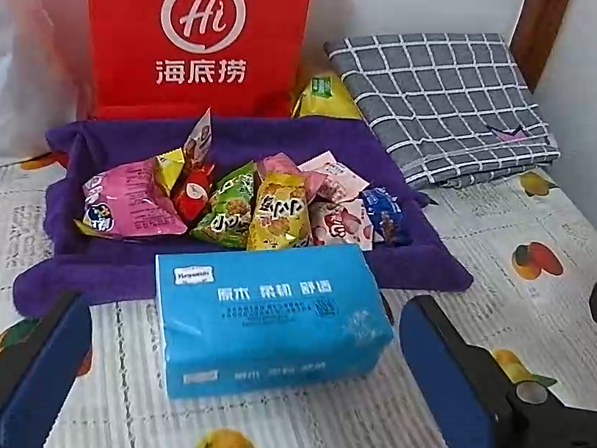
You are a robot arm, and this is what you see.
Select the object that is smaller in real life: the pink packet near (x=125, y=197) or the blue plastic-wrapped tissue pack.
The pink packet.
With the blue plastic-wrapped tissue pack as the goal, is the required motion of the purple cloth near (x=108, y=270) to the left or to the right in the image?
Right.
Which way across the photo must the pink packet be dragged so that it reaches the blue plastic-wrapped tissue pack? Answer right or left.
Right.
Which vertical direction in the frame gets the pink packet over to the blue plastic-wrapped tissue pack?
Down.
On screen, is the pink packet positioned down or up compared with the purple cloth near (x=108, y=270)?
Up.
